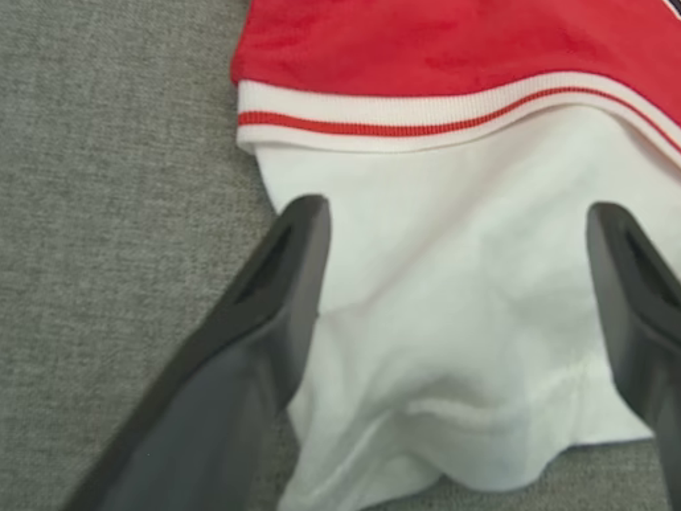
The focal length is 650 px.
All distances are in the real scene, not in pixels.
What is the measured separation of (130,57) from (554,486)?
0.14 meters

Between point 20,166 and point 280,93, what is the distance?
54 mm

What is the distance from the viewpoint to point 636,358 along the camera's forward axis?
8.1cm

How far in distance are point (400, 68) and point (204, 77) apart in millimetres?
47

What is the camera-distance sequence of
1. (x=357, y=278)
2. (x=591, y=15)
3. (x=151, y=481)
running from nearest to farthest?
(x=151, y=481), (x=357, y=278), (x=591, y=15)

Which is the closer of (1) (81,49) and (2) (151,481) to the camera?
(2) (151,481)

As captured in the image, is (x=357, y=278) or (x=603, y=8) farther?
(x=603, y=8)

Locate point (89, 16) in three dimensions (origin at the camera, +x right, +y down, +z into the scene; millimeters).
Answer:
(-59, -56, 156)

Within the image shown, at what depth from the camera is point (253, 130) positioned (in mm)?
141

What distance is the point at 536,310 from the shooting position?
12.7 centimetres

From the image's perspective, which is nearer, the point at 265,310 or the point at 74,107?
the point at 265,310

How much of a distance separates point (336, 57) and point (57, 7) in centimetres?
6.6

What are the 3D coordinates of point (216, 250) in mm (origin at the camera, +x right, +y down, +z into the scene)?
(-25, -1, 141)

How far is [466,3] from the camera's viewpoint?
175 millimetres

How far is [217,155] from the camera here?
14.8cm

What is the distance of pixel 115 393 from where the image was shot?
0.13 m

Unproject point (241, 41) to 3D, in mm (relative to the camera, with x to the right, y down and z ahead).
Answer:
(-23, -49, 148)

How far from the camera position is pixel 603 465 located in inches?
5.57

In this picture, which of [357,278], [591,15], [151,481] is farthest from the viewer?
[591,15]

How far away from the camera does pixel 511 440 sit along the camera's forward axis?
0.12 metres

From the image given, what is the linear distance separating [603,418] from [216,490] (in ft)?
0.31

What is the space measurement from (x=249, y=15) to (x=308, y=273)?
0.280 ft

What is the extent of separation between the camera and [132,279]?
13.6 centimetres
